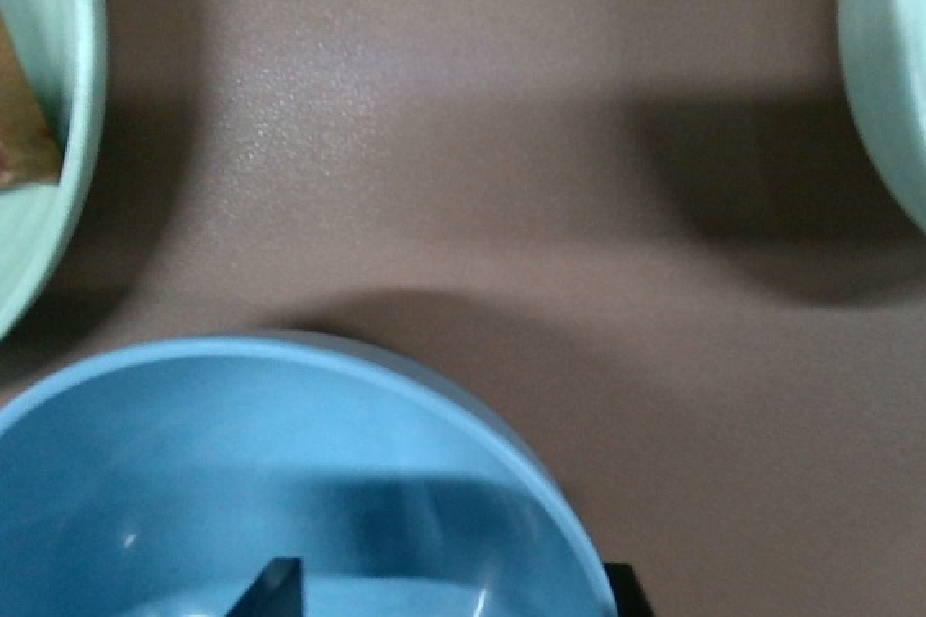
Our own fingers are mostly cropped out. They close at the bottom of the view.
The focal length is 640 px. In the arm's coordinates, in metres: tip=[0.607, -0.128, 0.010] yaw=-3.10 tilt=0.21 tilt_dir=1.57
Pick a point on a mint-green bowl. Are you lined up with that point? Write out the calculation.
Mint-green bowl: at (15, 229)
Going straight down, the gripper lands at: (452, 593)
Offset right in the image: about -0.094 m
Offset up in the image: about 0.098 m
Image right, in the arm's axes = (cos(yaw), sin(yaw)) = (cos(-3.10), sin(-3.10)) = (-0.999, -0.042)
Image up, in the arm's axes = (-sin(yaw), cos(yaw)) = (0.042, -0.999)
Move = offset right * image right + offset up * image up = -0.094 * (-0.999, -0.042) + 0.098 * (0.042, -0.999) = (0.098, -0.094) m
Goal = tip + move = (0.607, -0.128) + (0.098, -0.094) = (0.705, -0.222) m
Length of the move = sqrt(0.098^2 + (-0.094)^2) = 0.136 m
Lined up (within 0.02 m)? 0.136 >= 0.02, so no
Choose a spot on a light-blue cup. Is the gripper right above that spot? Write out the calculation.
Light-blue cup: at (134, 490)
Going straight down, the gripper lands at: (452, 593)
Offset right in the image: about -0.072 m
Offset up in the image: about 0.039 m
Image right, in the arm's axes = (cos(yaw), sin(yaw)) = (cos(-3.10), sin(-3.10)) = (-0.999, -0.042)
Image up, in the arm's axes = (-sin(yaw), cos(yaw)) = (0.042, -0.999)
Move = offset right * image right + offset up * image up = -0.072 * (-0.999, -0.042) + 0.039 * (0.042, -0.999) = (0.074, -0.036) m
Goal = tip + move = (0.607, -0.128) + (0.074, -0.036) = (0.681, -0.164) m
Length of the move = sqrt(0.074^2 + (-0.036)^2) = 0.082 m
Lined up (within 0.02 m)? 0.082 >= 0.02, so no
